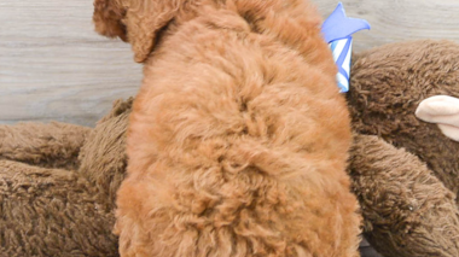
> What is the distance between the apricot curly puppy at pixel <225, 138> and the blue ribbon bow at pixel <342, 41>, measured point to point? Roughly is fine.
142 mm
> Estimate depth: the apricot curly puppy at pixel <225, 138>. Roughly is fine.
640 mm
